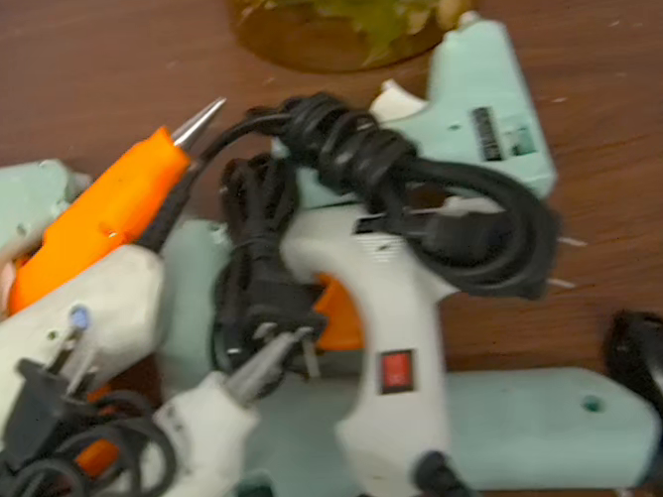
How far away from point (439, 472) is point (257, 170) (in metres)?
0.124

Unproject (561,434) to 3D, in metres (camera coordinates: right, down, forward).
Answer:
(0.068, 0.054, 0.242)

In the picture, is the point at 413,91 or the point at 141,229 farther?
the point at 413,91

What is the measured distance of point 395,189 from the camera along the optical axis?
23.9 cm

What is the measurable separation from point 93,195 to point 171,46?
0.535 ft

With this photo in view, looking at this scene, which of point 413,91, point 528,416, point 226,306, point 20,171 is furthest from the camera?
point 413,91

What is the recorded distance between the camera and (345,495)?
0.228 m

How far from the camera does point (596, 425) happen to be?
0.243 m

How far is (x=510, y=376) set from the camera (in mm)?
251

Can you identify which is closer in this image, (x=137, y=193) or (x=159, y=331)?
(x=159, y=331)

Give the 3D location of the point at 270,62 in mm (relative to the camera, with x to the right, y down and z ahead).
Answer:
(-36, -98, 377)

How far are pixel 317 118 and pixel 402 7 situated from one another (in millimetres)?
117

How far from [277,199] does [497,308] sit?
10.0cm

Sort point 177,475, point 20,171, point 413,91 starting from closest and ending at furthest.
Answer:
point 177,475
point 20,171
point 413,91

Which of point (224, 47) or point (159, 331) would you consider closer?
point (159, 331)

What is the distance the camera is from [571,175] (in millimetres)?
331

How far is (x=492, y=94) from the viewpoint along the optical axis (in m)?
0.322

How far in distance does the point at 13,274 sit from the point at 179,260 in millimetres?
76

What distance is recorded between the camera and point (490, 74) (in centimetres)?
33.0

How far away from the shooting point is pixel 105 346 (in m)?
0.214

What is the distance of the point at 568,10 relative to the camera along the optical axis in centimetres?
39.1

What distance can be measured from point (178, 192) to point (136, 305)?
0.172 feet

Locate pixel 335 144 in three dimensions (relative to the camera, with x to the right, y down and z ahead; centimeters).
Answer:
(0.0, -3.5, 25.0)
